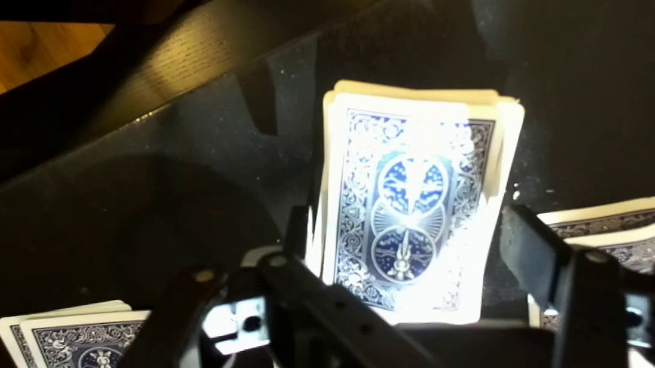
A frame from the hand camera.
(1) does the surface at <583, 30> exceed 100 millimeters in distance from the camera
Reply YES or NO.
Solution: YES
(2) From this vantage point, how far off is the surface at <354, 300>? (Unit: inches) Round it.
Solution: 4 inches
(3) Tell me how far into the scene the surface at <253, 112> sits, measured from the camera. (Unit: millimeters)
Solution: 166 millimeters
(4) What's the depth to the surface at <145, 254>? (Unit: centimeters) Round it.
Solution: 19 centimeters
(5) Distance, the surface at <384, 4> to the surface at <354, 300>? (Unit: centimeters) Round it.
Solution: 10 centimeters
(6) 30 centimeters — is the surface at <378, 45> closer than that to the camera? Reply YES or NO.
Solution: YES
